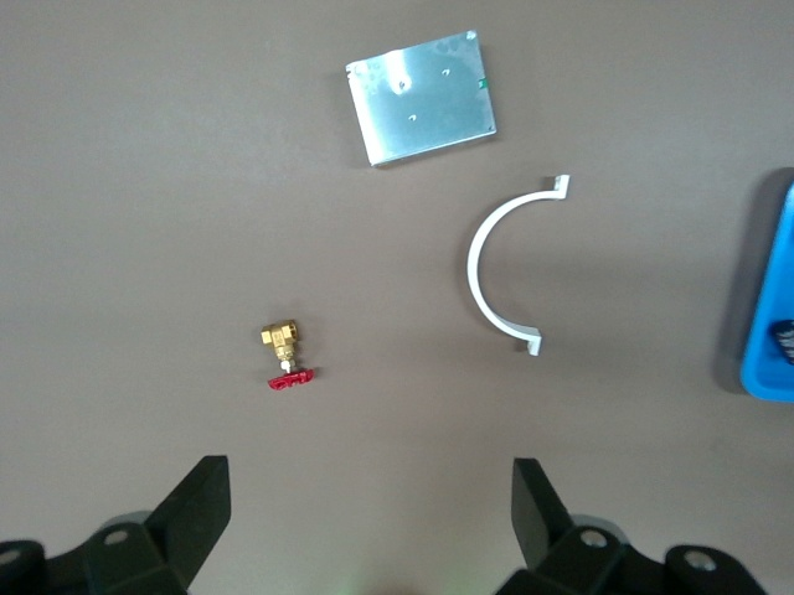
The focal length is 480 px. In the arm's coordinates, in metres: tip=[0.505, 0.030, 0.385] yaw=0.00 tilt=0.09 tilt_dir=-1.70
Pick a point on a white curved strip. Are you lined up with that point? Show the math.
White curved strip: pixel (527, 334)
Spot straight below the gripper: (395, 296)
Offset right in the image: about 0.148 m
Offset up in the image: about -0.042 m
Image right, in the arm's axes = (cos(yaw), sin(yaw)) = (cos(0.00), sin(0.00)) = (1.000, 0.000)
Image up, in the arm's axes = (-sin(yaw), cos(yaw)) = (0.000, 1.000)
Move = offset right * image right + offset up * image up = 0.148 * (1.000, 0.000) + (-0.042) * (0.000, 1.000) = (0.148, -0.042) m
New position = tip + move = (0.505, 0.030) + (0.148, -0.042) = (0.653, -0.012) m
Length of the move = sqrt(0.148^2 + (-0.042)^2) = 0.154 m
Lined up (within 0.02 m)? 0.154 >= 0.02, so no
